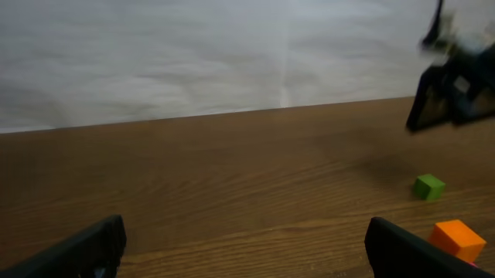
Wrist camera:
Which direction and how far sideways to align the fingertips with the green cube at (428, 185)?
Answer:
right 25.3 centimeters
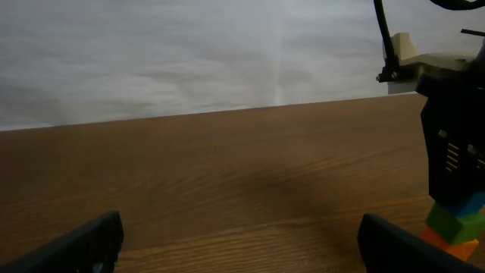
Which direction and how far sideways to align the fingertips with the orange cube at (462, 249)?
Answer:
right 19.6 centimeters
